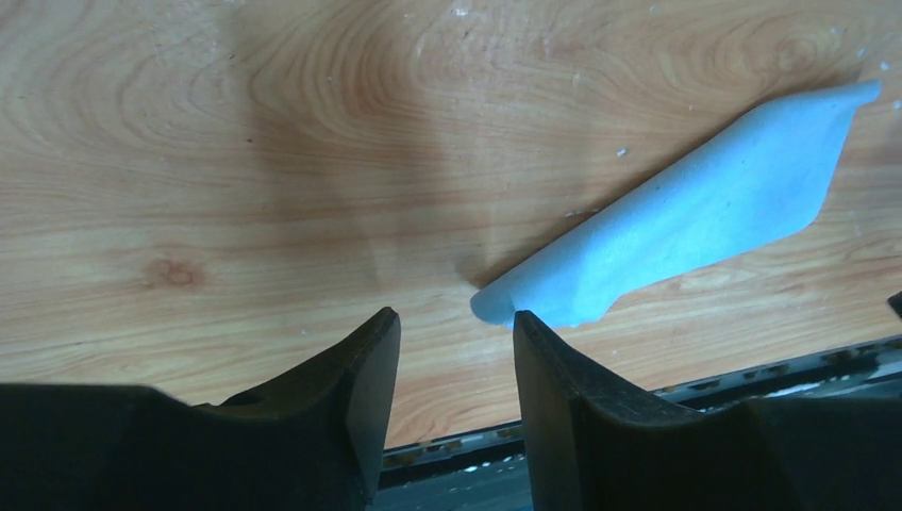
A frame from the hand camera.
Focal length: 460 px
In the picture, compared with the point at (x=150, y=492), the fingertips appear higher.
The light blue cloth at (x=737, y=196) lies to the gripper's right.
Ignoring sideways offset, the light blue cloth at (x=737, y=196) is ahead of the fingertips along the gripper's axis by 4.5 centimeters.
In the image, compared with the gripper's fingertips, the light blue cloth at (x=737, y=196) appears higher.
